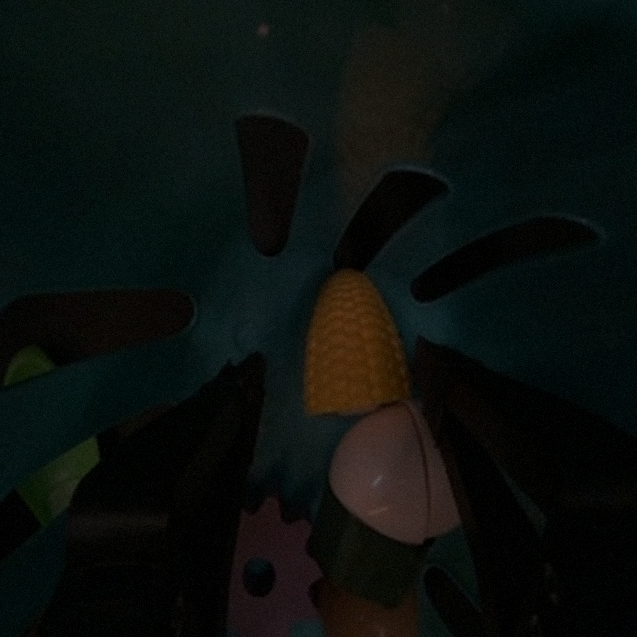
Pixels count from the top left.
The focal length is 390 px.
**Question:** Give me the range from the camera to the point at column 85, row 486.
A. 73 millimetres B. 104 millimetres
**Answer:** A

